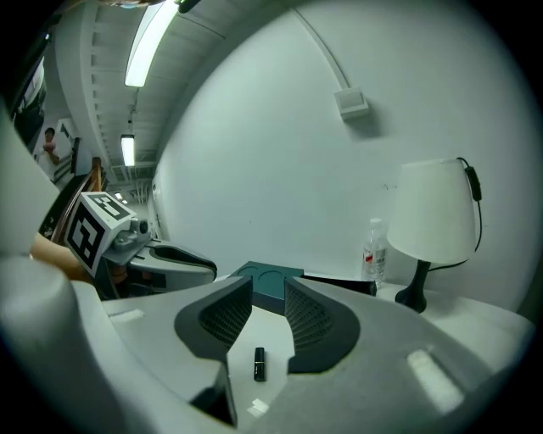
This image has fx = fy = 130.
The spot at <313, 99> and the spot at <296, 225>: distance, in inches?
Answer:
Approximately 18.6 inches.
The spot at <287, 173> and the spot at <172, 156>: distance, in inches?
Answer:
Approximately 66.0 inches.
The spot at <219, 269> and the spot at <226, 127>: distance, in inches?
Answer:
Approximately 40.6 inches.
What's the distance to the spot at <313, 99> from the camera position, in inches?
Answer:
Approximately 13.7 inches.
Need depth of the spot at <219, 269> from the camera. Measure in inches.
Answer:
Approximately 38.6 inches.
Could you check which is nearer to the camera, the spot at <226, 127> or the spot at <179, 170>?
Answer:
The spot at <226, 127>.
Find the distance between the spot at <172, 156> and the camera. Measure in inches.
Answer:
Approximately 52.3 inches.
